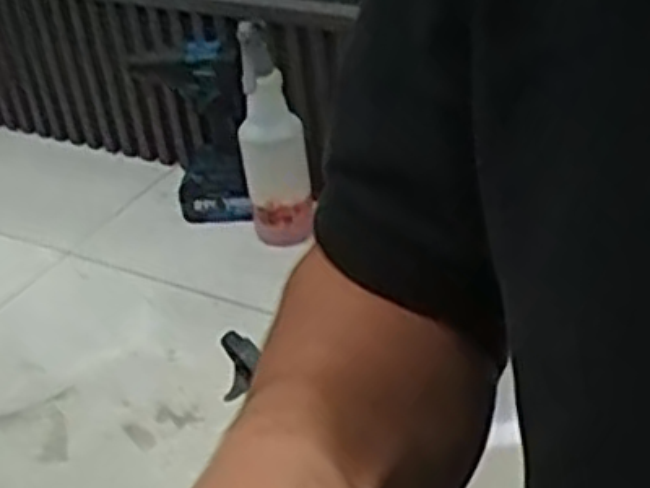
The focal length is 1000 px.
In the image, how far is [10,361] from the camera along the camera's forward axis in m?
1.214

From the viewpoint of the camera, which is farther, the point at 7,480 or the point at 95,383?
the point at 95,383

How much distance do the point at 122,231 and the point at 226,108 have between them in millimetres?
262

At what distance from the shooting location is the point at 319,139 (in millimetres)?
1333

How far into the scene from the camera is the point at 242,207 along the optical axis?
1.368m

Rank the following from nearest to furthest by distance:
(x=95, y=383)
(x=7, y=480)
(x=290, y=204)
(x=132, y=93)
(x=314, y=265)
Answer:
(x=314, y=265) < (x=7, y=480) < (x=95, y=383) < (x=290, y=204) < (x=132, y=93)

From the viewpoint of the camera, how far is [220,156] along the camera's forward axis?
1.369 metres

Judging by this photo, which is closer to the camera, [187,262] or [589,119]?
[589,119]

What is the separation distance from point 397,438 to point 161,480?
805 millimetres

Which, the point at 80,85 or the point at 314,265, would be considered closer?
the point at 314,265

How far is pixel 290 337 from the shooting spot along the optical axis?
34.5 centimetres

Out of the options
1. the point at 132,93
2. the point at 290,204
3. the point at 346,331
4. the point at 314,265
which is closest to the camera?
the point at 346,331

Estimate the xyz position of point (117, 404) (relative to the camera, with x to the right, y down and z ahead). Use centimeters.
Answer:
(-23.4, 18.0, 112.9)

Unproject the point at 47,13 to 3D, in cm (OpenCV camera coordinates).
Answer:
(-39.9, -33.1, 145.6)

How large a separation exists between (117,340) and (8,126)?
58.9 cm

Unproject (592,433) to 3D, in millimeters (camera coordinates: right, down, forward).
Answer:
(106, 75, 394)

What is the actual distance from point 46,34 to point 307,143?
1.538ft

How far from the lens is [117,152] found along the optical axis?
157.1 centimetres

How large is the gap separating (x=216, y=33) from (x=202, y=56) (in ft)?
0.114

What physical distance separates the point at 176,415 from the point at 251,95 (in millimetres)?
388

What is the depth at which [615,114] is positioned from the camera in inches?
16.03

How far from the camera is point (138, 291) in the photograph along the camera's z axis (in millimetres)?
1332

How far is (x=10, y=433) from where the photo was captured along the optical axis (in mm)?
1111
